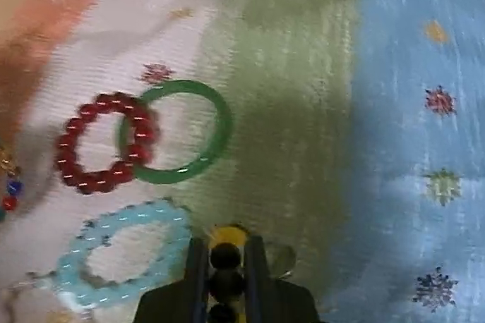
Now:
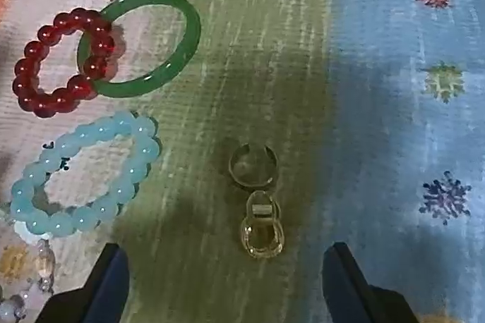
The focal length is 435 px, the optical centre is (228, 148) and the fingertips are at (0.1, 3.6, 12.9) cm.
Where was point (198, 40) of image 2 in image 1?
[228, 135]
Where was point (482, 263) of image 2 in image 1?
out of view
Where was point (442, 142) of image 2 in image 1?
[436, 242]
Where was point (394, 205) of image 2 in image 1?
[391, 296]
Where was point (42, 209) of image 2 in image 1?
[87, 282]
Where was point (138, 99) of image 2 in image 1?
[173, 187]
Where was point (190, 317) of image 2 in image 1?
out of view
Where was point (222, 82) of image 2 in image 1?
[249, 179]
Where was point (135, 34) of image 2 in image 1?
[169, 122]
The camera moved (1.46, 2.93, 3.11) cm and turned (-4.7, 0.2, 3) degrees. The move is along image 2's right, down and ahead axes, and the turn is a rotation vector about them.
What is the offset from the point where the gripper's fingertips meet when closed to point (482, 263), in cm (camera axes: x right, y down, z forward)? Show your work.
Match in image 1: out of view, so can't triangulate
Estimated depth ≈ 15.1 cm
Right of the camera ≈ 10.4 cm
Down from the camera ≈ 4.7 cm
Offset = (right, down, depth) - fingertips = (10.4, 4.7, 15.1) - (0.1, 3.6, 12.9) = (10.3, 1.1, 2.2) cm
Between the fingers? no
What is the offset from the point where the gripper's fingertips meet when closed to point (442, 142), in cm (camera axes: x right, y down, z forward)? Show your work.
Match in image 1: (436, 242)
Lens distortion: too large to triangulate
Estimated depth ≈ 17.8 cm
Right of the camera ≈ 9.6 cm
Down from the camera ≈ -0.3 cm
Offset = (right, down, depth) - fingertips = (9.6, -0.3, 17.8) - (0.1, 3.6, 12.9) = (9.5, -3.9, 4.9) cm
Between the fingers? no
